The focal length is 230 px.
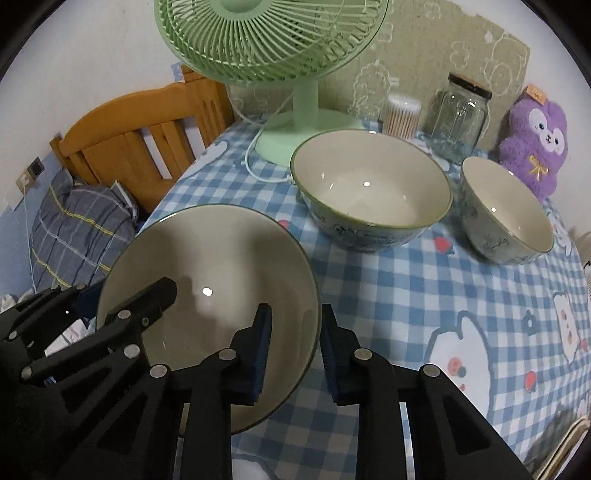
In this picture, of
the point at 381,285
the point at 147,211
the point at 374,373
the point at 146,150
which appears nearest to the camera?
the point at 374,373

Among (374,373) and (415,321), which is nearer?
(374,373)

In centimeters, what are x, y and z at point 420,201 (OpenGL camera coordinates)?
(10.9, 4.5, -17.0)

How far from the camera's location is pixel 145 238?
12.2 centimetres

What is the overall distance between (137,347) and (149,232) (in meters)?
0.080

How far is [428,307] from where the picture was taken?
160mm

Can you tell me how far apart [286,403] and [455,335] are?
0.468 ft

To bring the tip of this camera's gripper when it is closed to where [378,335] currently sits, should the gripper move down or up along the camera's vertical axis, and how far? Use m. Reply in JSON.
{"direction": "down", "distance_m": 0.024}

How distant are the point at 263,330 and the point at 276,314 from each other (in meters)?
0.036

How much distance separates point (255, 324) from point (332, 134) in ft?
0.573

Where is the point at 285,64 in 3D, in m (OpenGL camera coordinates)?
(-0.007, 0.164, -0.146)

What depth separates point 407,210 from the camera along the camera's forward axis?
0.184 meters

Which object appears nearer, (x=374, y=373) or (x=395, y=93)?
(x=374, y=373)

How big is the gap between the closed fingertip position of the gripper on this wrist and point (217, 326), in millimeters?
56

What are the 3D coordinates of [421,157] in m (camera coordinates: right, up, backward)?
(0.114, 0.086, -0.167)

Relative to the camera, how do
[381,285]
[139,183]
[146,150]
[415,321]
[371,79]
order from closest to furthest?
[415,321] → [381,285] → [371,79] → [146,150] → [139,183]

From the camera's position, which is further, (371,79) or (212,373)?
(371,79)

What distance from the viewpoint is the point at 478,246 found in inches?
6.26

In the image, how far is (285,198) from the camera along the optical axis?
237mm

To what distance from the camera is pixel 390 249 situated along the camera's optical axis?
19.4cm

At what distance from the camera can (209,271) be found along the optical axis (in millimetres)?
144

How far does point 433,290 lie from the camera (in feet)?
0.548

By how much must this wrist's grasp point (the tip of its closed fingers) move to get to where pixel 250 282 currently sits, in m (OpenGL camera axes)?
(-0.028, 0.019, -0.011)

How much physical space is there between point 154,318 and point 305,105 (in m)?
0.291

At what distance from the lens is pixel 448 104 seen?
0.696ft

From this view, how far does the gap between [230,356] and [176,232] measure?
0.305 feet

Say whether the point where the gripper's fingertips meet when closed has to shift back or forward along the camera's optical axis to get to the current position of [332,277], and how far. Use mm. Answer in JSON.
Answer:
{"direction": "forward", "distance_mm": 54}
